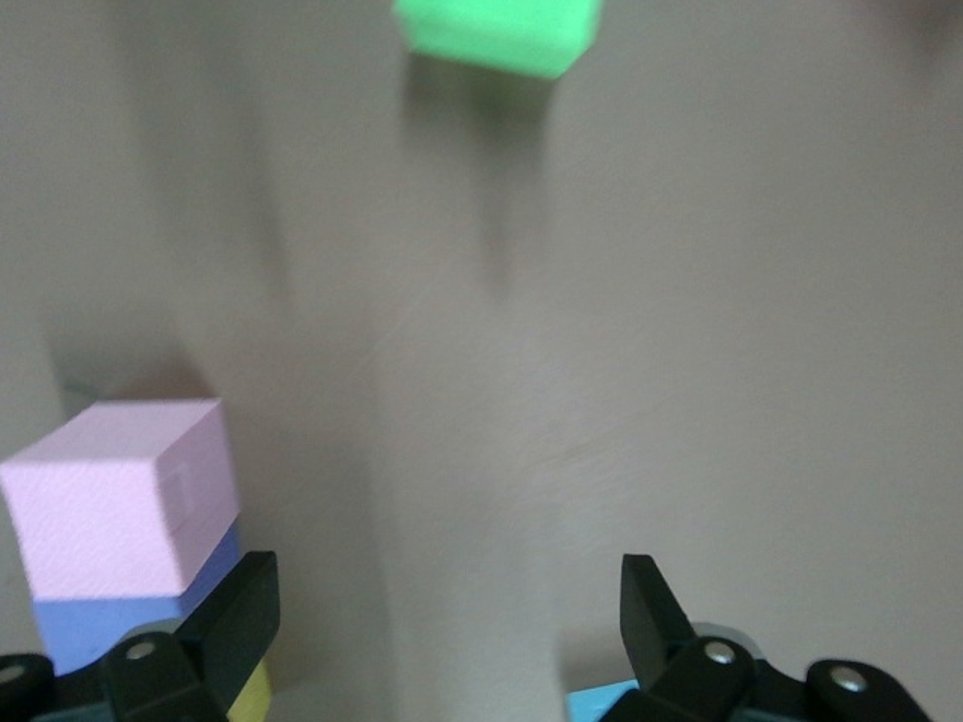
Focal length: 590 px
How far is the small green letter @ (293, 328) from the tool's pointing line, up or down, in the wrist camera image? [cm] no small green letter in this image
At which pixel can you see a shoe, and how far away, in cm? no shoe visible
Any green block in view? yes
